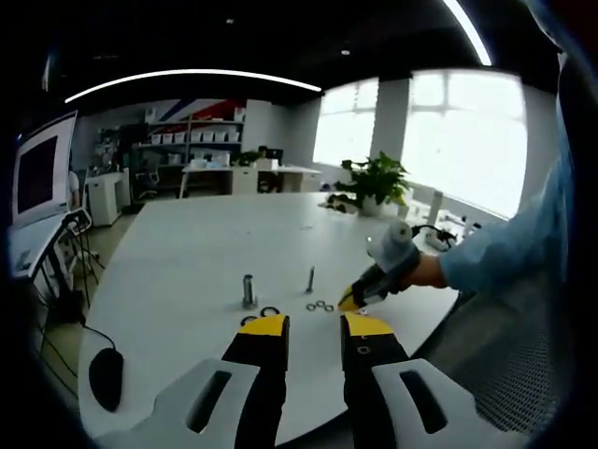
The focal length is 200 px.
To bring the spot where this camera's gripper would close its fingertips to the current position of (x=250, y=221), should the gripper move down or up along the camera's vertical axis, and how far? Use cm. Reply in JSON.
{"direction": "up", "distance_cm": 7.9}

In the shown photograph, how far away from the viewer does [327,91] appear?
153.34 inches

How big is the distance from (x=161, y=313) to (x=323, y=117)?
4.774 m

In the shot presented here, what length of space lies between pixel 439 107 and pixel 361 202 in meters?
2.204

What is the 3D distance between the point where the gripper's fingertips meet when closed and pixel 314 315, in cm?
25.2

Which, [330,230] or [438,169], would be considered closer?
[330,230]

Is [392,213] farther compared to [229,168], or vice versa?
[229,168]

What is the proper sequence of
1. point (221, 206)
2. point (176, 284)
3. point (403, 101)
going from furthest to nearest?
point (403, 101) > point (221, 206) > point (176, 284)

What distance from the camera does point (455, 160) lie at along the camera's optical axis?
71.91 inches

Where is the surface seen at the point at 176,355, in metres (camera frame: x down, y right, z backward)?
(0.193, -0.207, -0.201)

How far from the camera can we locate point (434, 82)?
1776mm

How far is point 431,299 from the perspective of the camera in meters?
0.418

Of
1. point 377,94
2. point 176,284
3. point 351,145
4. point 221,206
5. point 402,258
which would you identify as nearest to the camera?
point 402,258

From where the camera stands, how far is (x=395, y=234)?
260 millimetres

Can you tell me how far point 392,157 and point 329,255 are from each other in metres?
2.594

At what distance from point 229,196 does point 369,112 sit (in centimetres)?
307.3

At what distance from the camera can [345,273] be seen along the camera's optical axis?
1.651ft

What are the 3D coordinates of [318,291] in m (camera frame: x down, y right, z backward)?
(0.138, 0.013, -0.422)

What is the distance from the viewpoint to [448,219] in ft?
4.435

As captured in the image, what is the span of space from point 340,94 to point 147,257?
4.489 m

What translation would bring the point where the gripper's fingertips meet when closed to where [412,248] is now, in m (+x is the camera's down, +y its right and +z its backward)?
(-0.021, 0.151, -0.143)

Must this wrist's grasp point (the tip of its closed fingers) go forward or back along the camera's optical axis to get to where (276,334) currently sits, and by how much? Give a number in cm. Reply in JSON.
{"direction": "back", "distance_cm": 3.6}

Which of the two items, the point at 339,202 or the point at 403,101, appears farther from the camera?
the point at 403,101

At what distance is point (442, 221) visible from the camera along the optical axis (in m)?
1.277

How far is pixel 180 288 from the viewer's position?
0.343 meters

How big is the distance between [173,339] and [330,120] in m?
4.583

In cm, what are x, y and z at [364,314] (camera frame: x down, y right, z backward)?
(17.4, 10.6, -36.5)
